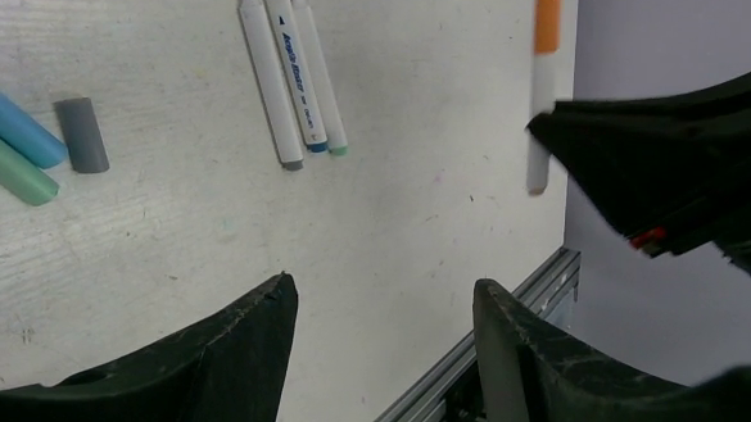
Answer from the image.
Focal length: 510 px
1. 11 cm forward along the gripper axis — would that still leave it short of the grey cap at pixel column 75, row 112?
No.
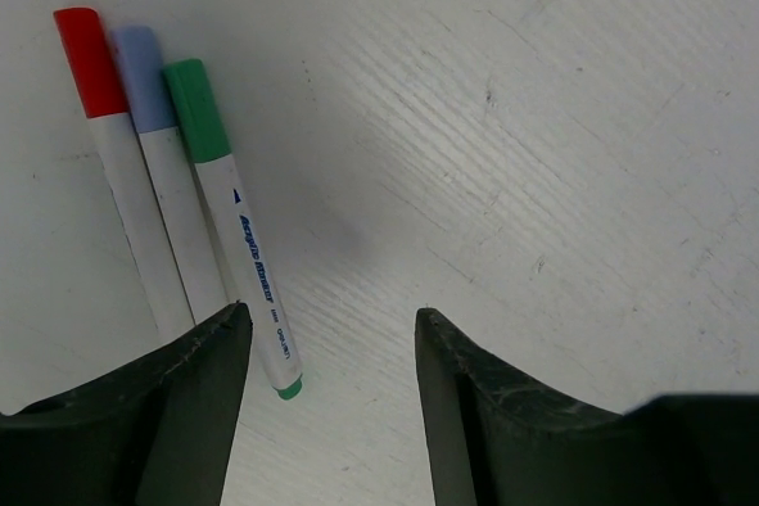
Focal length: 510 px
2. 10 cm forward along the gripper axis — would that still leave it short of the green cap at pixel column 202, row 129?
No.
